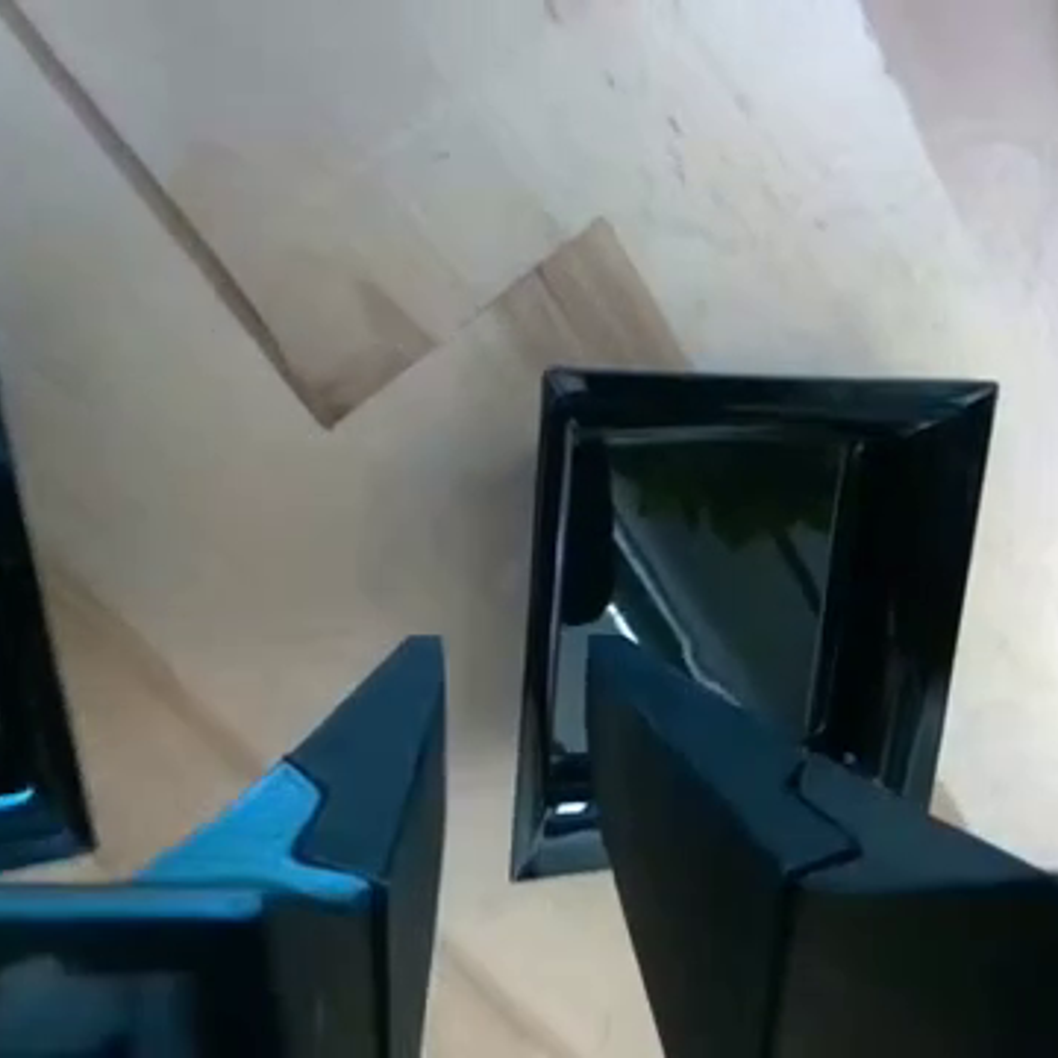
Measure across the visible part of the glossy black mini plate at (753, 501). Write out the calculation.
Real size ≈ 5.7 cm
Opposite edges: (530, 615), (953, 643)
Size in pixels = √((953 - 530)² + (643 - 615)²) = 424 px
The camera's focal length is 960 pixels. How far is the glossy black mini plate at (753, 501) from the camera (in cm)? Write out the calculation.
Depth = focal length · real size / size in pixels = 960 · 5.7 / 424 = 12.9 cm
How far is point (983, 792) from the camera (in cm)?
15.6
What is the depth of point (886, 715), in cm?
13.4
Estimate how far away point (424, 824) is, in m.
0.081
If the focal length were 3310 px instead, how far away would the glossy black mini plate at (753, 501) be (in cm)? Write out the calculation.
Depth = focal length · real size / size in pixels = 3310 · 5.7 / 424 = 44.5 cm
